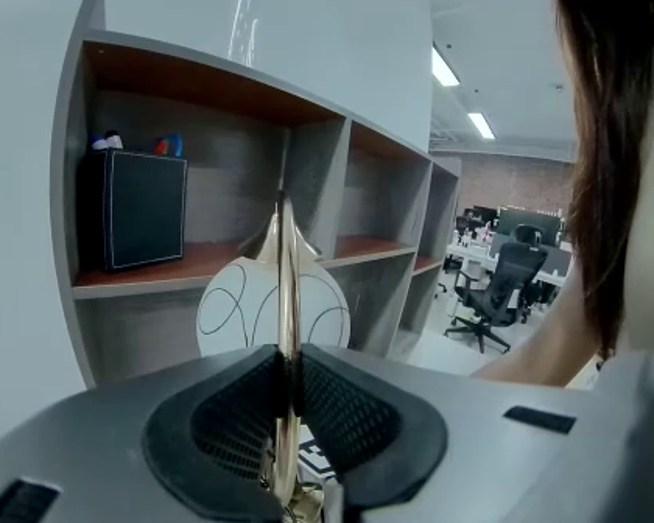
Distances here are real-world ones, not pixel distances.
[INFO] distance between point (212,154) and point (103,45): 196 mm.
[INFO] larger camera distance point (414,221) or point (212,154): Point (414,221).
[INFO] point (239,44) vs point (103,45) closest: Point (103,45).
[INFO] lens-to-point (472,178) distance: 4336 mm.
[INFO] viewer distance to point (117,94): 163 mm.
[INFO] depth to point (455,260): 3837 mm.
